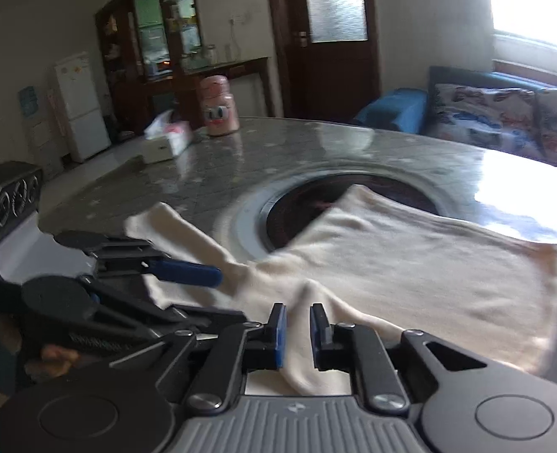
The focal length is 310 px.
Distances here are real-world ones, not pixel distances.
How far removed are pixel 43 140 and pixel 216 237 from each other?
4.343 metres

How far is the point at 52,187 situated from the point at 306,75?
3026 mm

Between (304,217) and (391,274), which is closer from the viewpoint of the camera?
(391,274)

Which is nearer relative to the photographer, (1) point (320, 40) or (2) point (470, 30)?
(2) point (470, 30)

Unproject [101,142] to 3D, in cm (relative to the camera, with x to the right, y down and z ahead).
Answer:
(-242.4, -115.0, 364.0)

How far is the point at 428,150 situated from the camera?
0.519m

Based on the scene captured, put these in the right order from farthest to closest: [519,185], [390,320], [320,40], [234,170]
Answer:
1. [320,40]
2. [234,170]
3. [519,185]
4. [390,320]

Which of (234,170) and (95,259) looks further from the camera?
(234,170)

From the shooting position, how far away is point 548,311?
0.188 metres

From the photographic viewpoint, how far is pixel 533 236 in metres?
0.281

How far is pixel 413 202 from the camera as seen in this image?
381mm

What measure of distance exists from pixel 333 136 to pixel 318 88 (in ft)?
6.451

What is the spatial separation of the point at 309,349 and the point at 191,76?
2.167 meters

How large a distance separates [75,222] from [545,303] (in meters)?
0.685

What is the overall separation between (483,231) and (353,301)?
0.603 feet

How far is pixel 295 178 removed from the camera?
486 millimetres

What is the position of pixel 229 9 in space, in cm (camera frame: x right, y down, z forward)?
(-44.7, -187.9, 218.7)

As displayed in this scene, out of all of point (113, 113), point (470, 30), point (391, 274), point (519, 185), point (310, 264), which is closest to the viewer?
point (391, 274)

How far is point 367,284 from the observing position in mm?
271

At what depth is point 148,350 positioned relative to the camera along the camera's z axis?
2.96 inches

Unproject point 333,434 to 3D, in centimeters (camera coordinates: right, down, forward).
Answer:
(0.9, 3.6, 4.4)

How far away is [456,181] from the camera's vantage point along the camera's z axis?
41.2 centimetres

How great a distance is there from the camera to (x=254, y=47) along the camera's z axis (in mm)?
2292
